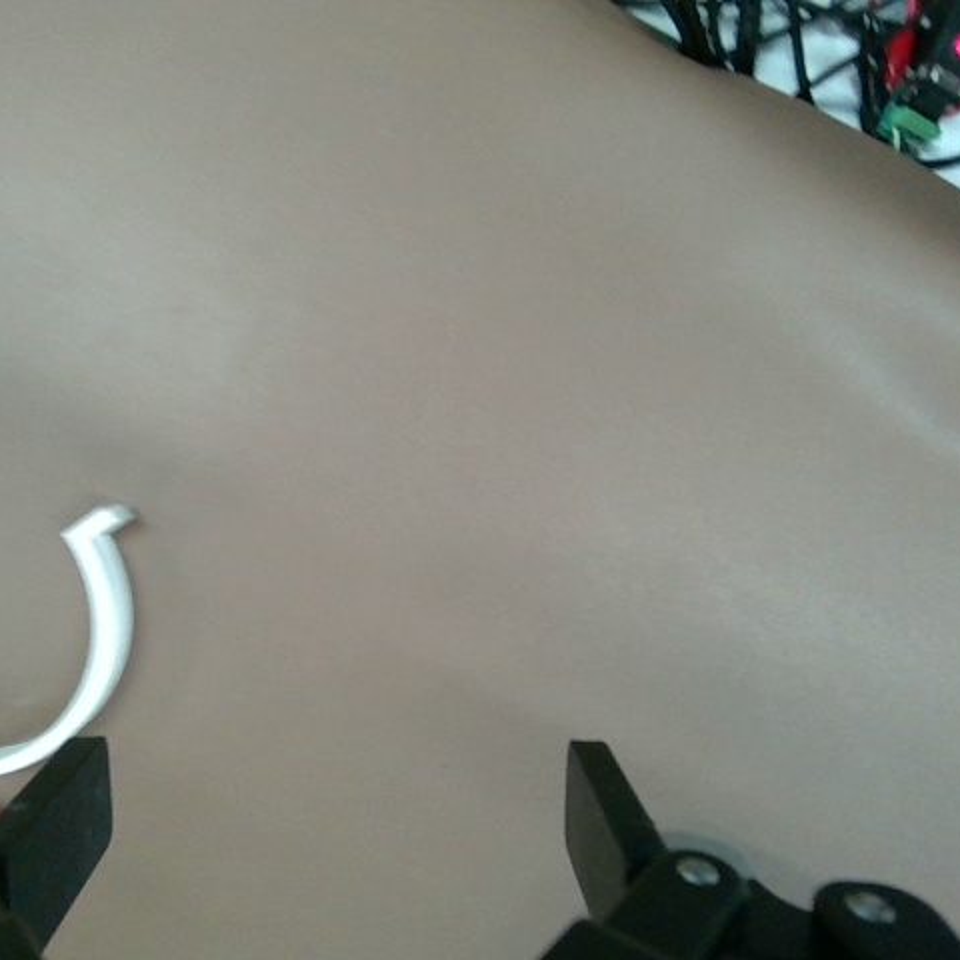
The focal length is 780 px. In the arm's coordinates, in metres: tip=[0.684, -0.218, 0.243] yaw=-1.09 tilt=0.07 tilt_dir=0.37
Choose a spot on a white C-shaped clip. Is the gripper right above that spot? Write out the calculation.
White C-shaped clip: pixel (107, 651)
Spot straight below the gripper: (364, 596)
Error right in the picture ≈ -0.131 m
Error up in the picture ≈ -0.023 m
Picture right, in the arm's axes = (cos(yaw), sin(yaw)) = (cos(-1.09), sin(-1.09)) = (0.462, -0.887)
Picture up, in the arm's axes = (-sin(yaw), cos(yaw)) = (0.887, 0.462)
Move = error right × picture right + error up × picture up = -0.131 × (0.462, -0.887) + (-0.023) × (0.887, 0.462) = (-0.081, 0.106) m
Target = tip + move = (0.684, -0.218) + (-0.081, 0.106) = (0.603, -0.112) m
Length of the move = √((-0.081)² + 0.106²) = 0.133 m
Lined up (within 0.02 m)? 0.133 ≥ 0.02, so no
